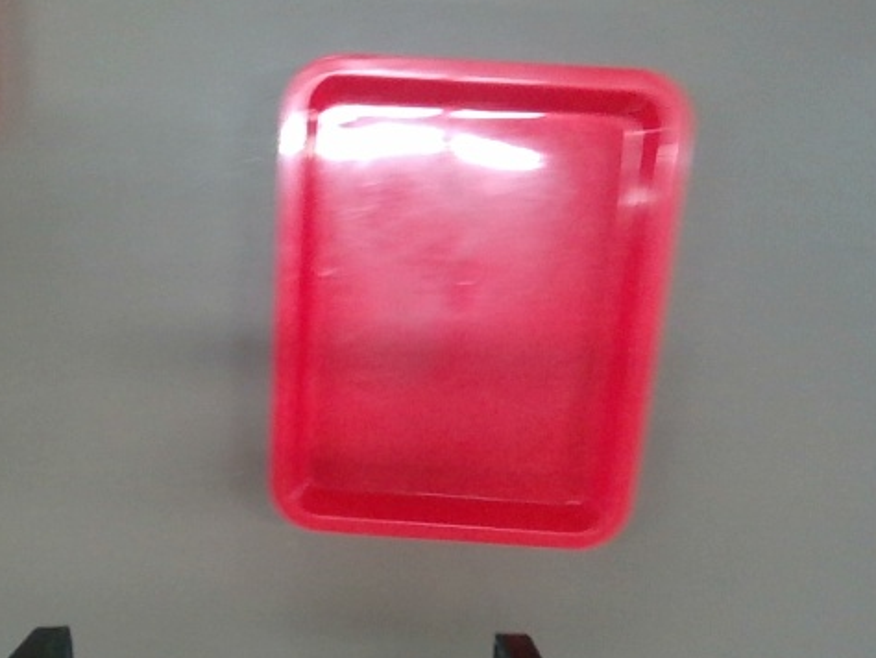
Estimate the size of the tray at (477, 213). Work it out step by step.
Actual span ≈ 32.8 cm
Edge pixels: (465, 538), (488, 63)
Span in pixels = √((488 − 465)² + (538 − 63)²) = 476 px
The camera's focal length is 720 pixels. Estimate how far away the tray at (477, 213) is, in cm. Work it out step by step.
Depth = focal length × actual span / span in pixels = 720 × 32.8 / 476 = 49.6 cm
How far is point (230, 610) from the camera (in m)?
0.589
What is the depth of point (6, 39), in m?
0.495
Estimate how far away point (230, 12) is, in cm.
48.4
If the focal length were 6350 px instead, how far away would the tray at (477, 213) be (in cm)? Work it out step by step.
Depth = focal length × actual span / span in pixels = 6350 × 32.8 / 476 = 437.6 cm
